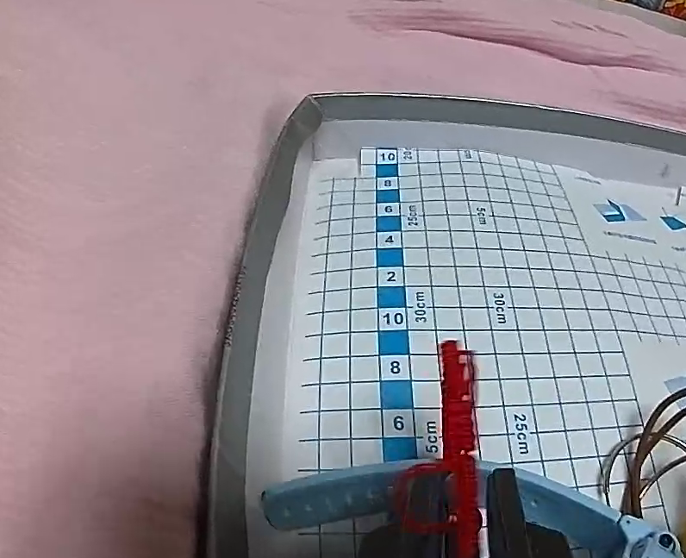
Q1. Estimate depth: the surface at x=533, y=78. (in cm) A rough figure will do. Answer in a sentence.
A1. The surface at x=533, y=78 sits 28 cm from the camera.

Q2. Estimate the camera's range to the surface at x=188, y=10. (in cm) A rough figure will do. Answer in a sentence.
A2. The camera depth at the surface at x=188, y=10 is 30 cm.

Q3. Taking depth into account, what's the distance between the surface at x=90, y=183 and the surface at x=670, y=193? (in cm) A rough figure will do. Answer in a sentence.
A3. From the surface at x=90, y=183 to the surface at x=670, y=193 it is 28 cm.

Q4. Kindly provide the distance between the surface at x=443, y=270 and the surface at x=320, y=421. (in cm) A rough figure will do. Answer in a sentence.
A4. The real-world distance between the surface at x=443, y=270 and the surface at x=320, y=421 is approximately 8 cm.

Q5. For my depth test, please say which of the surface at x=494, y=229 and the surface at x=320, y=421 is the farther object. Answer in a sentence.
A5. Between the surface at x=320, y=421 and the surface at x=494, y=229, the one that lies farther from the camera is the surface at x=494, y=229.

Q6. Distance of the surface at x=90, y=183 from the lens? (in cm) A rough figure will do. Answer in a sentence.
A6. The surface at x=90, y=183 lies at roughly 19 cm from the camera.

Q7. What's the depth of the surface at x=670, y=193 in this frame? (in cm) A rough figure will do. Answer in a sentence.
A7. From the viewpoint of this photo, the surface at x=670, y=193 is 25 cm away.

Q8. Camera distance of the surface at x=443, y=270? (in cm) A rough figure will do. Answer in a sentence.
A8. The camera depth at the surface at x=443, y=270 is 20 cm.

